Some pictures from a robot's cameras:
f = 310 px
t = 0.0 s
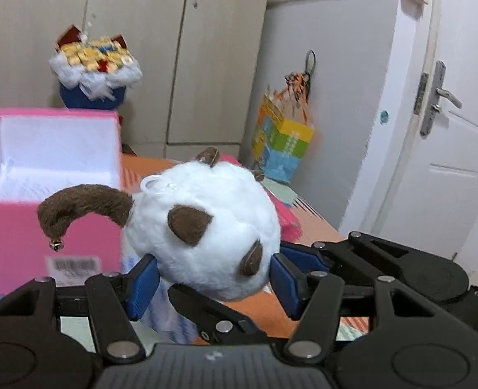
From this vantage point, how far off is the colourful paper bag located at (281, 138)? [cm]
Around 90.0 centimetres.
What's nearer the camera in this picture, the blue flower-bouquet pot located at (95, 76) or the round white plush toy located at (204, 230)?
That would be the round white plush toy.
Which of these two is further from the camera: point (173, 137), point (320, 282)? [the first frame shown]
Probably point (173, 137).
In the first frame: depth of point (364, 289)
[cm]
9.7 centimetres from the camera.
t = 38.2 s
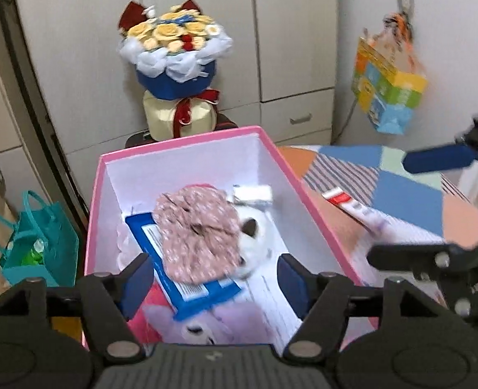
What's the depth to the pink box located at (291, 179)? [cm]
Roughly 31.3 centimetres from the viewpoint.
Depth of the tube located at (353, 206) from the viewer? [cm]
Close to 40.9 centimetres.
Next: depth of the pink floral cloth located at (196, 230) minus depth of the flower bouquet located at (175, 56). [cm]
Looks like -32.6 centimetres.
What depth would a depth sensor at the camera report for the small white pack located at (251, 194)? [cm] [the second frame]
33.8 centimetres or so.
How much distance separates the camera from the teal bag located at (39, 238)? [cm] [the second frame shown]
It's 83.5 centimetres away.
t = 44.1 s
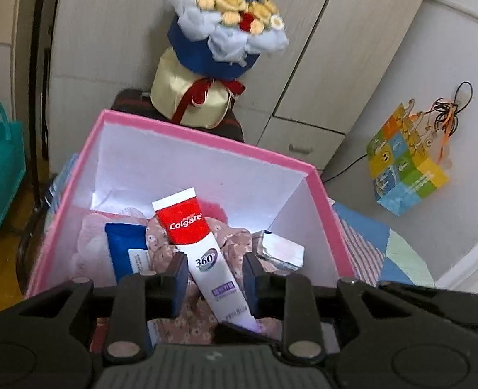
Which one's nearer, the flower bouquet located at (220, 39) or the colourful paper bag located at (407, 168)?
The flower bouquet is in front.
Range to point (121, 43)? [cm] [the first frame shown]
Somewhere near 81.3 centimetres.
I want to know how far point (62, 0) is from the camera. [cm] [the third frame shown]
I'd estimate 56.4 centimetres.
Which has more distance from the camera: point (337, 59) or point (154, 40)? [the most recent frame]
Point (337, 59) is the farther one.
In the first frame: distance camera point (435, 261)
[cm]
Looks like 15.4 centimetres.
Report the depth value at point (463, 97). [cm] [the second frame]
Roughly 61.0 centimetres.
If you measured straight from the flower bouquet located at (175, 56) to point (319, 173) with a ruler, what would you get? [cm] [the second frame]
Looks like 38.5 centimetres.
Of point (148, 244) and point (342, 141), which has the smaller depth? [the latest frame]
Point (148, 244) is closer.
